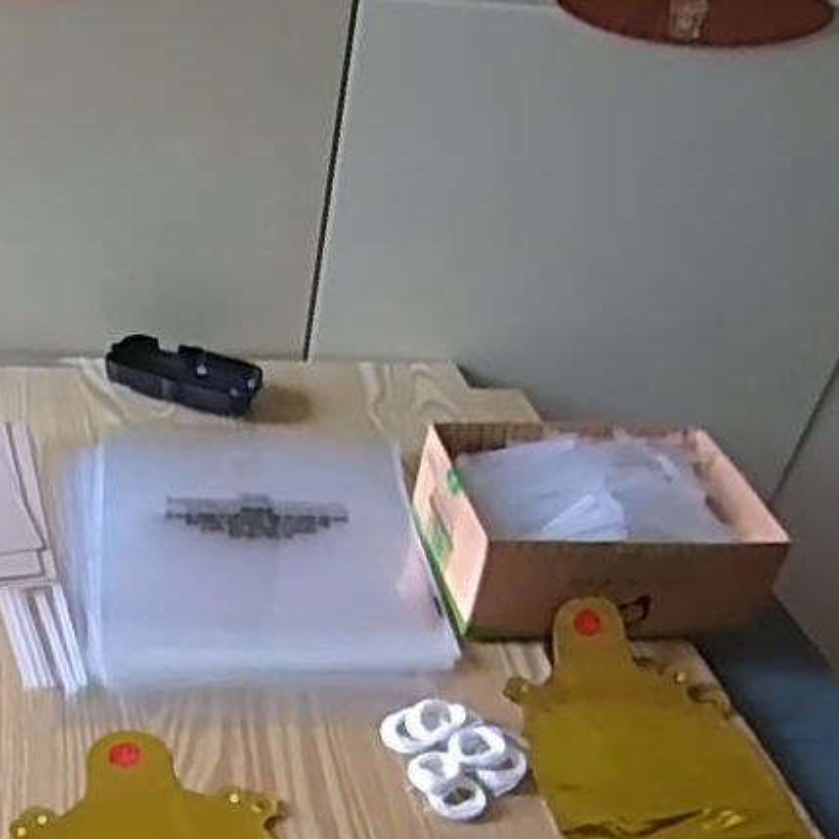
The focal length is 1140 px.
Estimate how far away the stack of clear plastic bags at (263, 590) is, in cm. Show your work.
Edges: (70, 577), (435, 580)
Actual span ≈ 22.9 cm
Span in the image = sqrt((435 - 70)^2 + (580 - 577)^2) = 365 px
Depth = focal length * actual span / span in the image = 1140 * 22.9 / 365 = 71.5 cm
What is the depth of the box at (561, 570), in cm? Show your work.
Edges: (417, 531), (785, 531)
Actual span ≈ 21.6 cm
Span in the image = 785 - 417 = 368 px
Depth = focal length * actual span / span in the image = 1140 * 21.6 / 368 = 66.9 cm
